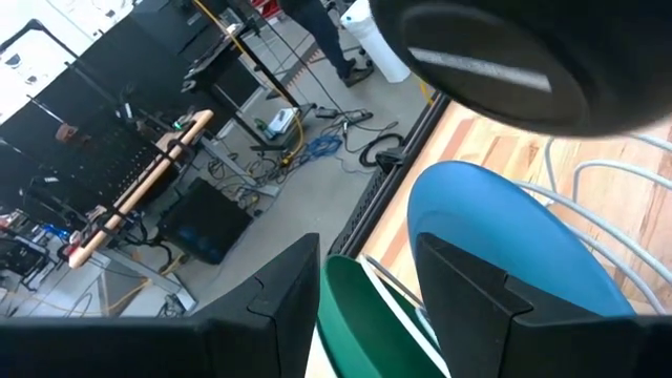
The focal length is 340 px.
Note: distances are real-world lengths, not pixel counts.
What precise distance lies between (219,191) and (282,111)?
1.202m

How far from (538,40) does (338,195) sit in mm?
2205

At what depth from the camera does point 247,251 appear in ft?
8.474

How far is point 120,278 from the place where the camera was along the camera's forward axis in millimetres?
3635

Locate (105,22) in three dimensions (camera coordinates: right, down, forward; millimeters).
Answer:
(-1942, -1415, 2802)

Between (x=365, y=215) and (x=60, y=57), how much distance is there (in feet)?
10.416

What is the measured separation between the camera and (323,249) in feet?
6.768

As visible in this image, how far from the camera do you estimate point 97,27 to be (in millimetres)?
2776

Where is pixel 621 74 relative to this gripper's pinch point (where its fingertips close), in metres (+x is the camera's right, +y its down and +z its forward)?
(0.106, -0.068, 0.028)

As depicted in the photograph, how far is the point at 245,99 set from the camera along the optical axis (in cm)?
397.9

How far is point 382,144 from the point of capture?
2441 mm

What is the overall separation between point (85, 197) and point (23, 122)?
1134 mm

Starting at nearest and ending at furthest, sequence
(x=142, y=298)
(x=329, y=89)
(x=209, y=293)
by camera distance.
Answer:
(x=209, y=293) → (x=142, y=298) → (x=329, y=89)

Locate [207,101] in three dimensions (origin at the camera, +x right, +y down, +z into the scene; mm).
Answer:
(-1241, -861, 3204)

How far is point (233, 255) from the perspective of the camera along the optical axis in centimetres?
268.0

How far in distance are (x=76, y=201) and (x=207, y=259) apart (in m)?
0.979

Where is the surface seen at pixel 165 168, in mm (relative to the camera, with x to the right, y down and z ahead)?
(-1174, -161, 2294)

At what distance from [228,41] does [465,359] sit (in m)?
3.065

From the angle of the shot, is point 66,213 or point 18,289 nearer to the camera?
point 66,213

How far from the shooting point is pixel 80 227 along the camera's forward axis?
2359mm

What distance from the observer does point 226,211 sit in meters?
2.713

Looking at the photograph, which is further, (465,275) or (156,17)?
(156,17)

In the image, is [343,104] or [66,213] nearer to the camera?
[66,213]

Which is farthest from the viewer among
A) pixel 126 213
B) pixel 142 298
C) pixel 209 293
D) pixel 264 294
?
pixel 142 298

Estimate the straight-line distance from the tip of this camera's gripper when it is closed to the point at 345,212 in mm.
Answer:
2068

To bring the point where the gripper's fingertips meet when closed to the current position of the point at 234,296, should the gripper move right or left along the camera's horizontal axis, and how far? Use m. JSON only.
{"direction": "left", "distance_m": 0.030}

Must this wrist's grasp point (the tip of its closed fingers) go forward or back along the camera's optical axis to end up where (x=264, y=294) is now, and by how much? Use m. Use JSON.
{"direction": "back", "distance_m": 0.044}
